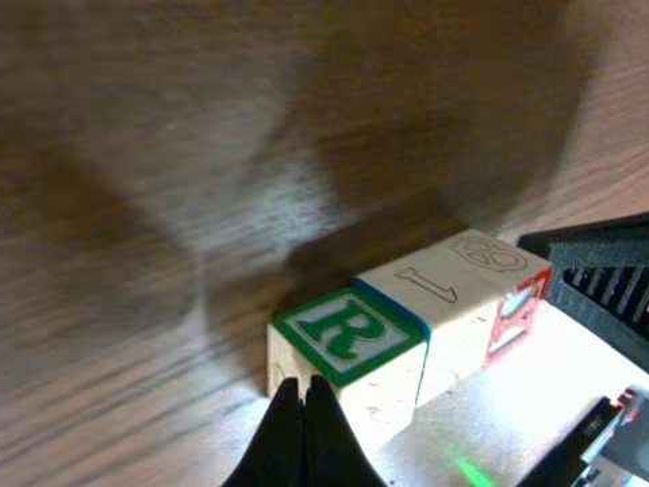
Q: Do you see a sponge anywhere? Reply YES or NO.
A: NO.
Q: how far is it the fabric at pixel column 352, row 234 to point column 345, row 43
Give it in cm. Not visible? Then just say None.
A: None
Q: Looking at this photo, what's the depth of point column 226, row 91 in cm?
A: ~8.5 centimetres.
